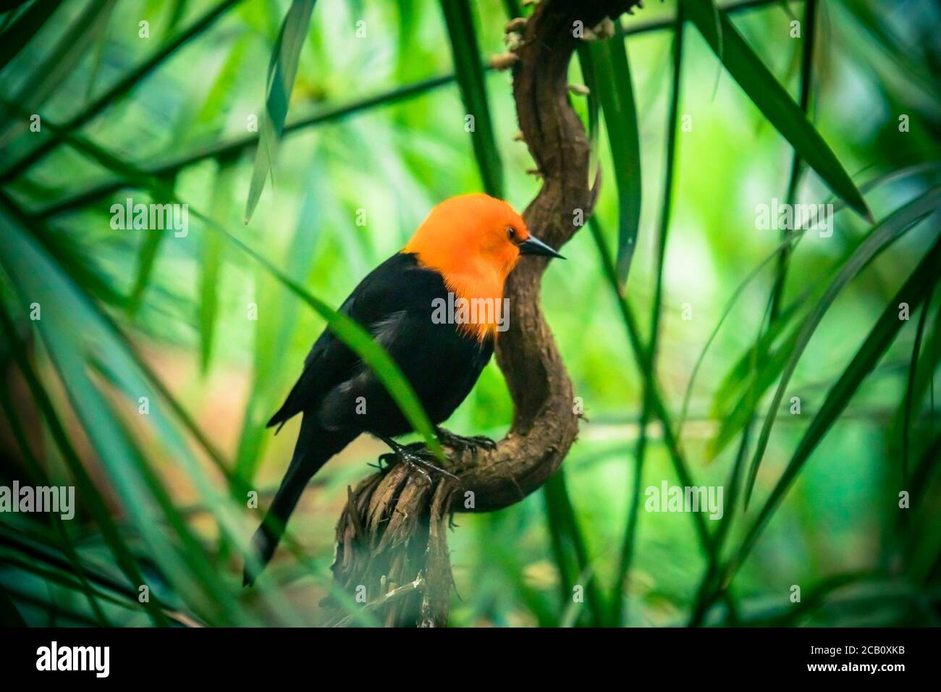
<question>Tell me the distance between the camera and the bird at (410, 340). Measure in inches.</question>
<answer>22.9in</answer>
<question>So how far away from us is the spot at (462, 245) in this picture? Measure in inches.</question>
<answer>23.6in</answer>
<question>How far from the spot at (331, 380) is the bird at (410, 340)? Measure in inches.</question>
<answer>1.7in</answer>
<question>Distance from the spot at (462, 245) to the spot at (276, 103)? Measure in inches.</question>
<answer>5.1in</answer>
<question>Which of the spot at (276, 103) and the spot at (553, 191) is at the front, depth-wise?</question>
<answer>the spot at (276, 103)</answer>
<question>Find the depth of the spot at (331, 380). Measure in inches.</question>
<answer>23.4in</answer>
